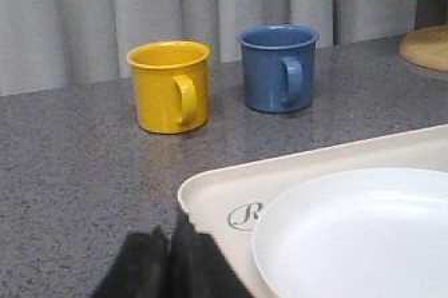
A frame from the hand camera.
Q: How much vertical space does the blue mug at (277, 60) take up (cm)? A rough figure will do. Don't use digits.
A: Seven centimetres
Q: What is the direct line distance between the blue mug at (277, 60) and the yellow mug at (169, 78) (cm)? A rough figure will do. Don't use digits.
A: Eleven centimetres
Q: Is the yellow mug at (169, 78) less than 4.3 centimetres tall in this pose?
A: Nope
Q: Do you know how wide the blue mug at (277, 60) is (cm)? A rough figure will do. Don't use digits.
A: Seven centimetres
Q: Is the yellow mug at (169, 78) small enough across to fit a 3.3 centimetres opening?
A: Nope
